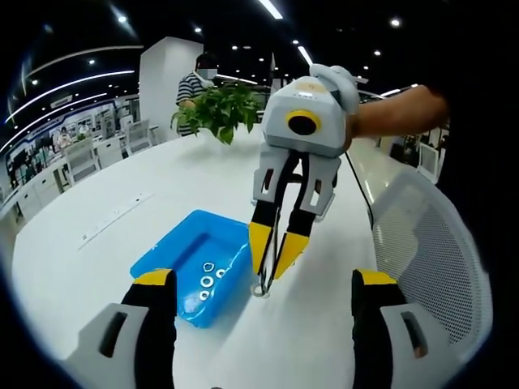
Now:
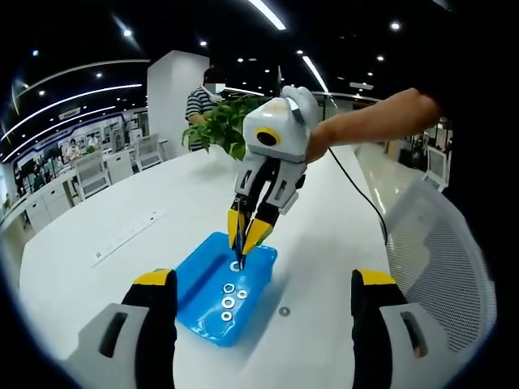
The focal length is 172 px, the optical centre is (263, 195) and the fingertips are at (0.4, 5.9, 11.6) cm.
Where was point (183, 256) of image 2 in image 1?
[162, 234]
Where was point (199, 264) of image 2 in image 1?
[178, 243]
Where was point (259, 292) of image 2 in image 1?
[239, 271]
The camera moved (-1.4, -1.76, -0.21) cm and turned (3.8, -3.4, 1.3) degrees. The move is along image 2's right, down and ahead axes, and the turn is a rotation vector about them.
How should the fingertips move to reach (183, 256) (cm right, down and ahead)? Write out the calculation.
In image 1: (162, 234)
Lens distortion: too large to triangulate
Depth by eye ≈ 30.4 cm
Right of the camera ≈ -16.0 cm
Down from the camera ≈ 12.2 cm
Offset = (right, down, depth) - fingertips = (-16.0, 12.2, 30.4) - (0.4, 5.9, 11.6) = (-16.4, 6.3, 18.8) cm
Is that point where the fingertips would close? no
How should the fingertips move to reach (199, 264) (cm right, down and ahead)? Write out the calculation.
In image 1: (178, 243)
Lens distortion: too large to triangulate
Depth by eye ≈ 25.4 cm
Right of the camera ≈ -10.6 cm
Down from the camera ≈ 11.4 cm
Offset = (right, down, depth) - fingertips = (-10.6, 11.4, 25.4) - (0.4, 5.9, 11.6) = (-11.0, 5.5, 13.8) cm
Is that point where the fingertips would close? no
